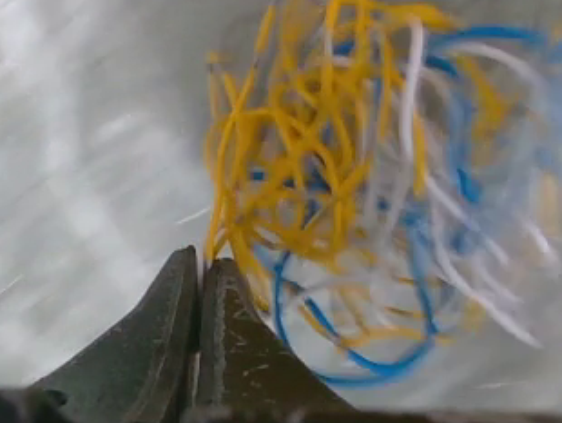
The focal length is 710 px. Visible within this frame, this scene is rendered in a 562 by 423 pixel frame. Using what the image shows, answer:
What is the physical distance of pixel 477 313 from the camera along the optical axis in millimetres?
202

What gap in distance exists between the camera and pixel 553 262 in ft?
0.635

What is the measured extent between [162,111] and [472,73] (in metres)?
0.070

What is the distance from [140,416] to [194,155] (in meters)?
0.106

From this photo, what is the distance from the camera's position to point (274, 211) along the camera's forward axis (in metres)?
0.168

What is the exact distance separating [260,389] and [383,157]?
0.091m

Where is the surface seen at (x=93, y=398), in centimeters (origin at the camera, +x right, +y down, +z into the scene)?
(-2.0, 2.0, 7.5)

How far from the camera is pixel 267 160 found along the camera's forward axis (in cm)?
16.5

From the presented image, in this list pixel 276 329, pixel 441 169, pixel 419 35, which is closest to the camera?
pixel 419 35

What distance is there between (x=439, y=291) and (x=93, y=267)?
92mm

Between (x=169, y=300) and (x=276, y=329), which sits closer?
(x=169, y=300)

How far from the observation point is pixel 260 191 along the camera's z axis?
0.167 metres

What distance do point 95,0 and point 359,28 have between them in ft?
0.184

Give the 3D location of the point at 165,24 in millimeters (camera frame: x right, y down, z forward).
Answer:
(-25, -40, 151)

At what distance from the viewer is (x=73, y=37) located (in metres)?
0.151

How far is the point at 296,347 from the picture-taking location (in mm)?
204

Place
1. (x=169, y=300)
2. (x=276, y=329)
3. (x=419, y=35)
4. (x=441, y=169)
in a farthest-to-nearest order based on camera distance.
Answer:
1. (x=276, y=329)
2. (x=441, y=169)
3. (x=419, y=35)
4. (x=169, y=300)

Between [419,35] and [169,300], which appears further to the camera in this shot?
[419,35]

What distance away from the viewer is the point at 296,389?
0.081m

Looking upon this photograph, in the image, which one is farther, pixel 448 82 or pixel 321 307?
pixel 321 307

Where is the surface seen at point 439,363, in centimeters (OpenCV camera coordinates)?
(4.6, 4.4, 21.2)

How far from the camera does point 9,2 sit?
14.5 cm

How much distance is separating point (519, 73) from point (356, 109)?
38 millimetres
